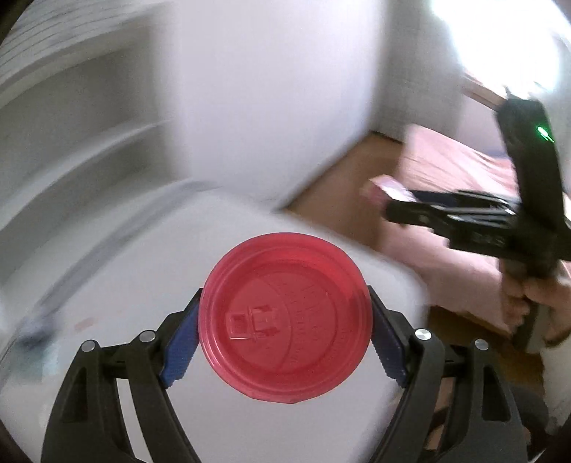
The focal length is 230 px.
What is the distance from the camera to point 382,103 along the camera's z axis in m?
2.155

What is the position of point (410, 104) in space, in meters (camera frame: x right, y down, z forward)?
(1.413, -1.436, 1.961)

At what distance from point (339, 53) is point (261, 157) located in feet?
2.795

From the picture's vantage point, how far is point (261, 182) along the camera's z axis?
1004 mm

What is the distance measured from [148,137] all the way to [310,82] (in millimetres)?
912

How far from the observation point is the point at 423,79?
1.683 m

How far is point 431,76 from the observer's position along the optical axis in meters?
1.604

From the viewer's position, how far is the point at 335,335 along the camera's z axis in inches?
3.63

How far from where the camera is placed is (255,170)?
92.3 cm

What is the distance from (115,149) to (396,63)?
2.706 metres

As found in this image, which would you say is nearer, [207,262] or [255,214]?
[207,262]

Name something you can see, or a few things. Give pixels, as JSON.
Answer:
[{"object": "box", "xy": [387, 188]}]

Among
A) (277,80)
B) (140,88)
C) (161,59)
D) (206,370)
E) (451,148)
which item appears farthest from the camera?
(451,148)

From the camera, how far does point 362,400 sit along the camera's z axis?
0.165m

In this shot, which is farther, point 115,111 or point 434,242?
point 434,242

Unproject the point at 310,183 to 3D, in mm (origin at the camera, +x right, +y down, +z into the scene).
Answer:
(171, -329, 1527)

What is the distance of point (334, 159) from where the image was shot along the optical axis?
173.8 centimetres

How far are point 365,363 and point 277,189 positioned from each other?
1.041 m
